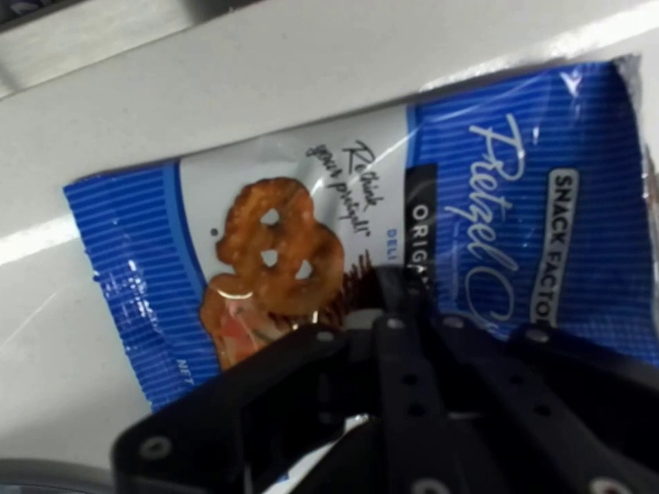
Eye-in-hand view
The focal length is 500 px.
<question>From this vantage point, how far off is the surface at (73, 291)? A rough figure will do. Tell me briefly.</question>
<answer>0.17m from the camera.</answer>
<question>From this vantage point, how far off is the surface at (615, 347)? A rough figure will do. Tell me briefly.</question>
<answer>0.17m from the camera.</answer>
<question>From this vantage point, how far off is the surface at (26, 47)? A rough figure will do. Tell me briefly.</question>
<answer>0.14m from the camera.</answer>
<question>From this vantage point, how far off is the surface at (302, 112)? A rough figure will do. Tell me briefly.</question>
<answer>0.16m from the camera.</answer>
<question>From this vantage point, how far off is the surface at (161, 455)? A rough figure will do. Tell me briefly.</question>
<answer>0.08m from the camera.</answer>
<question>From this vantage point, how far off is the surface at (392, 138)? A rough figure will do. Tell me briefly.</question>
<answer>0.16m from the camera.</answer>
